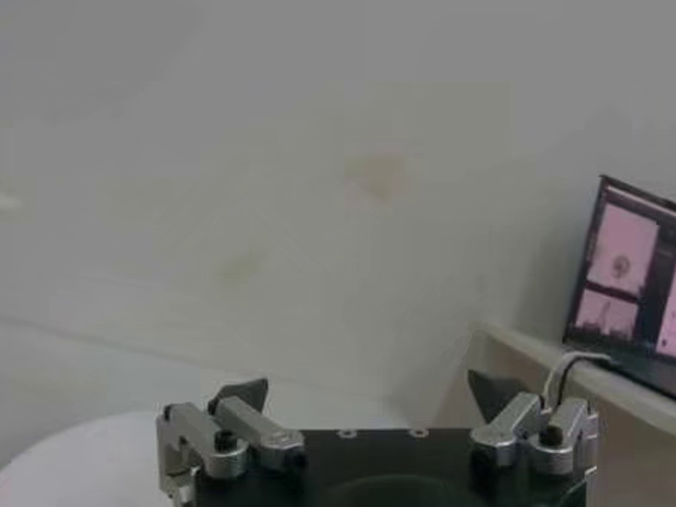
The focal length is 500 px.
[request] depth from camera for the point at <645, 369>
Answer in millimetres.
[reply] 632 mm.
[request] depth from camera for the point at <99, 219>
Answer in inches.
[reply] 25.3 in.
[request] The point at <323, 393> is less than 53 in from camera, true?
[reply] Yes.
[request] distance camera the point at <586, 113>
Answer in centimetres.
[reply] 77.6 cm.
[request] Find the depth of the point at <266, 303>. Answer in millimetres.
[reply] 701 mm.
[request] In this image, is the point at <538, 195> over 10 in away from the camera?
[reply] Yes.
